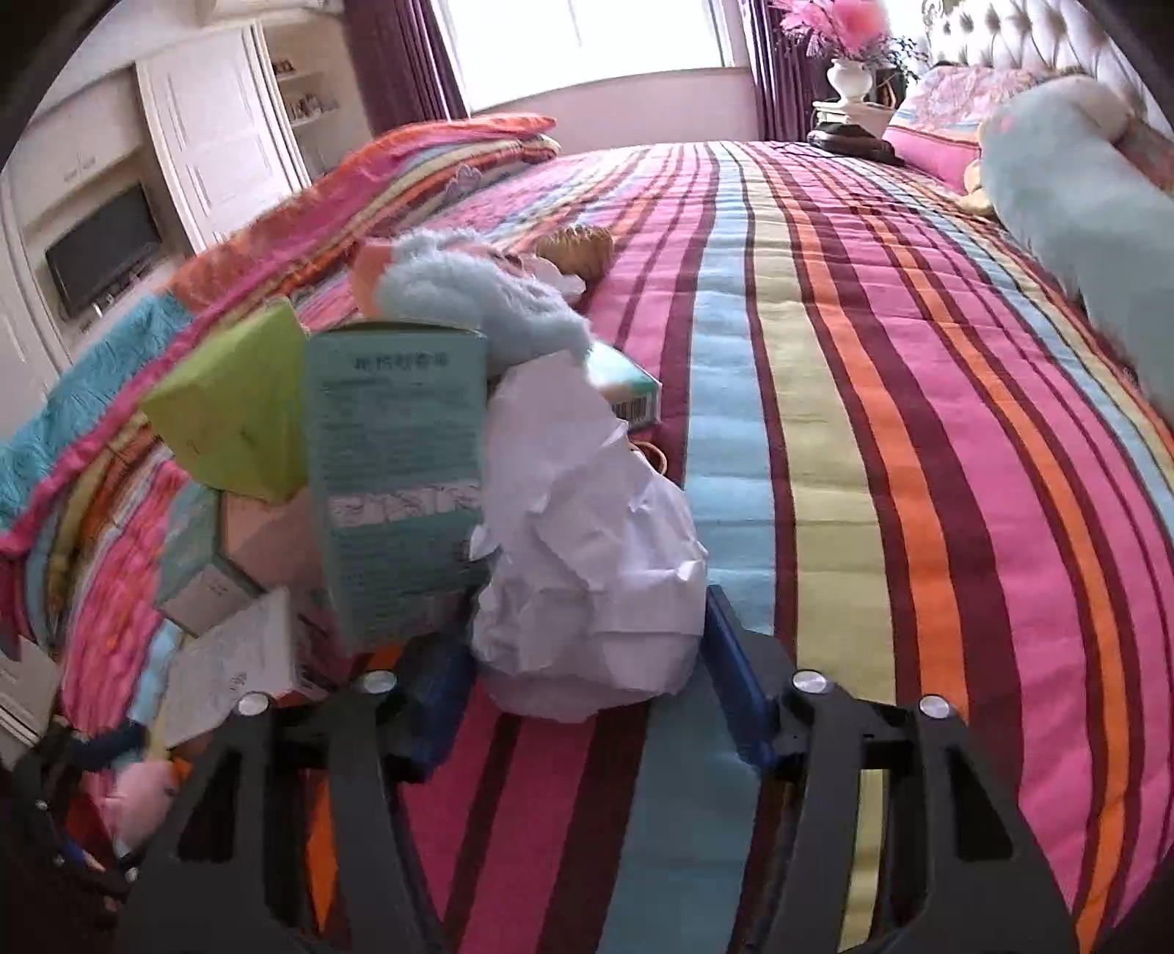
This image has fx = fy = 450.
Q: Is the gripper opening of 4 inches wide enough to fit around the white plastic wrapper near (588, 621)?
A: yes
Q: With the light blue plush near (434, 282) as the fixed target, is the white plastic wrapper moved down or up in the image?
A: up
